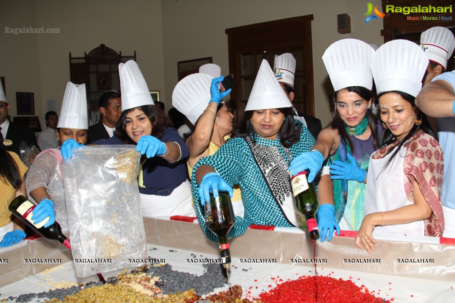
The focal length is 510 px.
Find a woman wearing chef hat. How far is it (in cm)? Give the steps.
Position in the image: (402, 152)
Edges: (400, 40), (402, 234)
Size in the image = sqrt((402 - 400)**2 + (234 - 40)**2) = 194 px
Physical size ~ 90.6 cm
Distance = focal length * physical size / size in the image = 510 * 90.6 / 194 = 238.2 cm
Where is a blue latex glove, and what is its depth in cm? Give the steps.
Position in the image: (347, 170)
Edges: (330, 167), (366, 173)
Size in the image = sqrt((366 - 330)**2 + (173 - 167)**2) = 36 px
Physical size ~ 18.8 cm
Distance = focal length * physical size / size in the image = 510 * 18.8 / 36 = 266.3 cm
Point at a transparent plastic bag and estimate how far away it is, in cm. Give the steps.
Position in the image: (104, 208)
Edges: (101, 145), (107, 270)
Size in the image = sqrt((107 - 101)**2 + (270 - 145)**2) = 125 px
Physical size ~ 53.1 cm
Distance = focal length * physical size / size in the image = 510 * 53.1 / 125 = 216.6 cm
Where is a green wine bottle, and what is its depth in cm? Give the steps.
Position in the image: (306, 201)
Edges: (298, 173), (316, 239)
Size in the image = sqrt((316 - 298)**2 + (239 - 173)**2) = 68 px
Physical size ~ 27.6 cm
Distance = focal length * physical size / size in the image = 510 * 27.6 / 68 = 207.0 cm
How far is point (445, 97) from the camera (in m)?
2.116
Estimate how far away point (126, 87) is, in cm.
287.8
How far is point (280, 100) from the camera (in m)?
2.602
